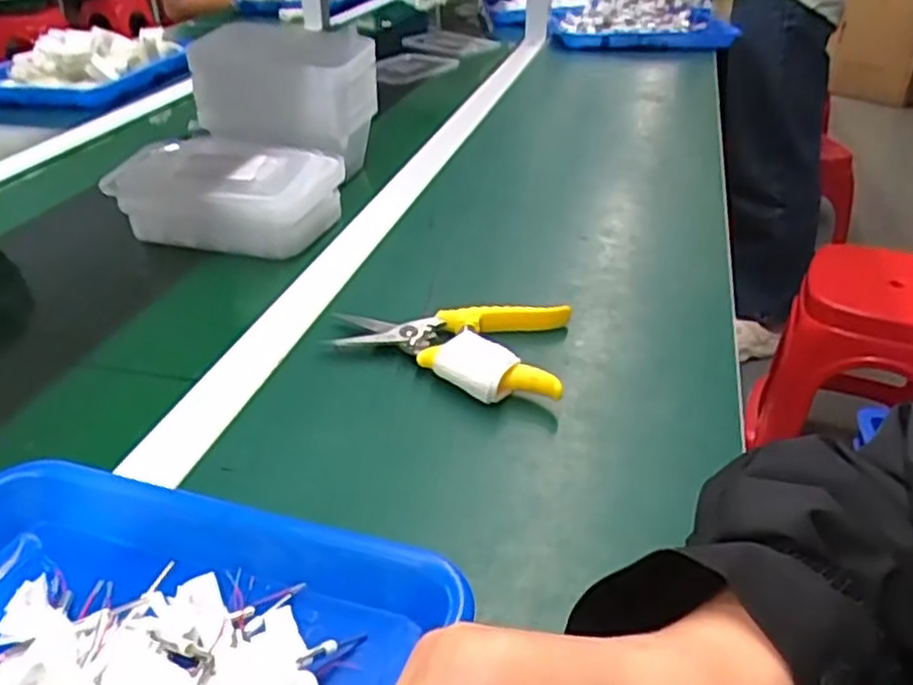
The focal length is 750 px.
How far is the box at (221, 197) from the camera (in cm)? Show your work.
Edges: (101, 179), (341, 212)
Physical size ~ 21.7 cm
Apparent size = sqrt((341 - 101)**2 + (212 - 179)**2) = 242 px
Distance from the camera = focal length * physical size / apparent size = 750 * 21.7 / 242 = 67.3 cm
